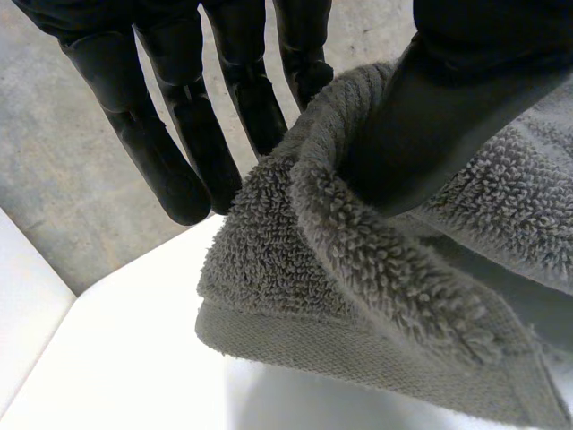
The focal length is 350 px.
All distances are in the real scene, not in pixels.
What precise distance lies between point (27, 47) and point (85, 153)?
0.555 ft

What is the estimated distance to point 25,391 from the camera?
0.381m

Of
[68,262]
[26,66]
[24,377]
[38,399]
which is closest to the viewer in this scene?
[38,399]

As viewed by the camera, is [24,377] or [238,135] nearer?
[24,377]

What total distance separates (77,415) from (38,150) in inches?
17.69

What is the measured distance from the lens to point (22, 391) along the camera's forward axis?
38.3cm

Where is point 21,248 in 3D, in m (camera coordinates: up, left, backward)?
(-0.048, 0.418, -0.546)

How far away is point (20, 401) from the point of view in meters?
0.365

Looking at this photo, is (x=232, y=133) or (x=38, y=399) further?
(x=232, y=133)

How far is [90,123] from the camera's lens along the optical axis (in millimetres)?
574

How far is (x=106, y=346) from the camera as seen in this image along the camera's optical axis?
15.08 inches

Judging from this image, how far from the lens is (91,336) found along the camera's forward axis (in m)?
0.428

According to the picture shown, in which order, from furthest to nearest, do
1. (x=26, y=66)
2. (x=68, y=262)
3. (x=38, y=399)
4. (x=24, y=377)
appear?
(x=68, y=262) > (x=26, y=66) > (x=24, y=377) > (x=38, y=399)

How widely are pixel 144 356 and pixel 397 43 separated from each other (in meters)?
0.685

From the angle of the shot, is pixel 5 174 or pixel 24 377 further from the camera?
pixel 5 174

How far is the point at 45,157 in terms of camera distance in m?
0.569

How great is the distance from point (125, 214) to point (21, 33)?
30.8 centimetres

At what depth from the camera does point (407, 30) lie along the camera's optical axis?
680mm

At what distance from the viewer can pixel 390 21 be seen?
0.666m

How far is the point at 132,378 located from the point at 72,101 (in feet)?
1.529

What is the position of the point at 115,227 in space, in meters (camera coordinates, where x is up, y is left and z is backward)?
(-0.016, 0.306, -0.625)

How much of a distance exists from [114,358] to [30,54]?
0.481 metres

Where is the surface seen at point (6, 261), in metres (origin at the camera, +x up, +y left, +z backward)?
(-0.062, 0.401, -0.498)
